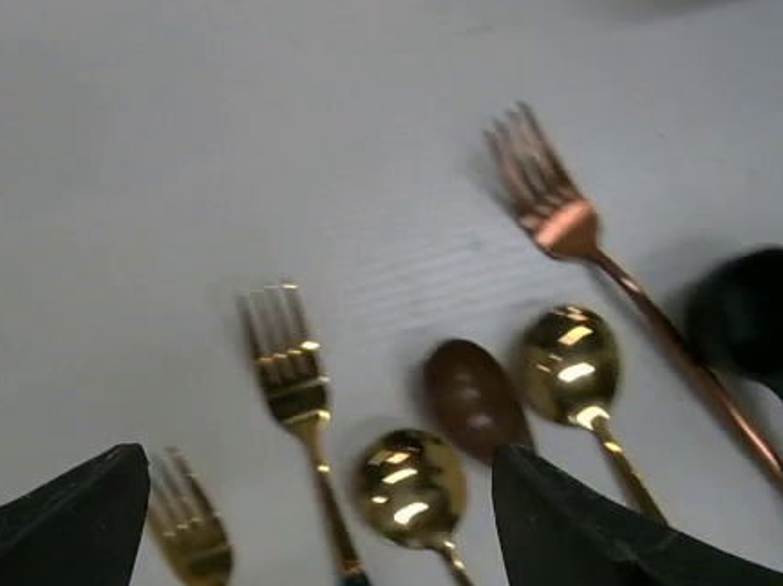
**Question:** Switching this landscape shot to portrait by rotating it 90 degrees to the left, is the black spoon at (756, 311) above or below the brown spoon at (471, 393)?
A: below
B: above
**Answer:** B

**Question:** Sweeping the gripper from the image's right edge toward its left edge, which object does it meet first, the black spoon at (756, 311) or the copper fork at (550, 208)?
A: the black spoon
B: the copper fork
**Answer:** A

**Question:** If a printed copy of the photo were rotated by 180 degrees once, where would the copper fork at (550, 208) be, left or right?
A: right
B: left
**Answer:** B

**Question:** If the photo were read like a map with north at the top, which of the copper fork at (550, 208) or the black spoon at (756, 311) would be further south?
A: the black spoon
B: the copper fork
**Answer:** A

